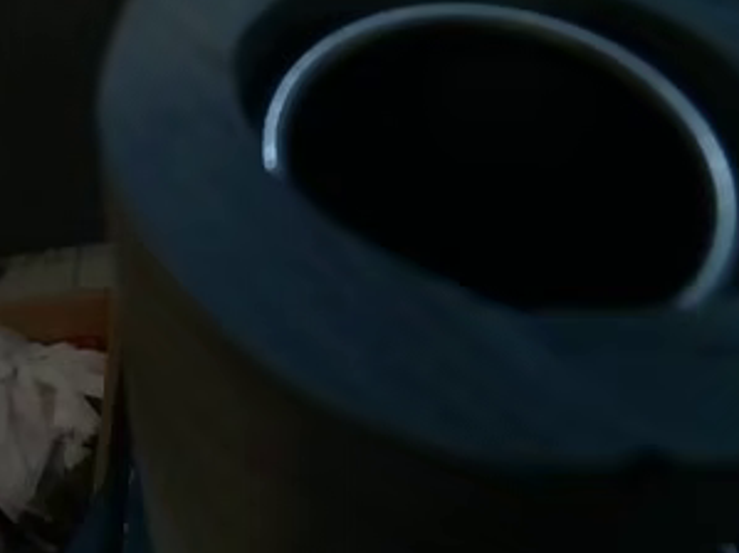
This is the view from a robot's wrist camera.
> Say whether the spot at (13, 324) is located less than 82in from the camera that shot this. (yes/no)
yes
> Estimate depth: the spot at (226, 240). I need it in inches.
1.7
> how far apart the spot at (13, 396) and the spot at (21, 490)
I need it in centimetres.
8.1
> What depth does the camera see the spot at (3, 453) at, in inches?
33.0
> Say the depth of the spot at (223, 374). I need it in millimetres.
43
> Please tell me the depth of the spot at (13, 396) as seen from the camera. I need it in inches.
33.5
